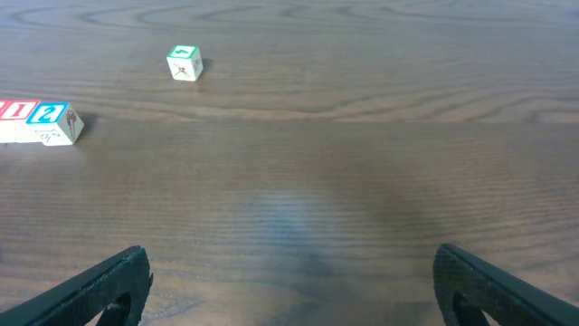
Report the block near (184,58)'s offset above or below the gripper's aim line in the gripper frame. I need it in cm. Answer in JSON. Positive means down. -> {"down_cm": -4.0}
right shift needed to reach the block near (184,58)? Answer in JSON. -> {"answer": false}
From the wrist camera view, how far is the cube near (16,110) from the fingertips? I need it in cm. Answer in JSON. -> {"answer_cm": 32.7}
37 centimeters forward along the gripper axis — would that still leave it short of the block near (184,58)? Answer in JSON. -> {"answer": false}
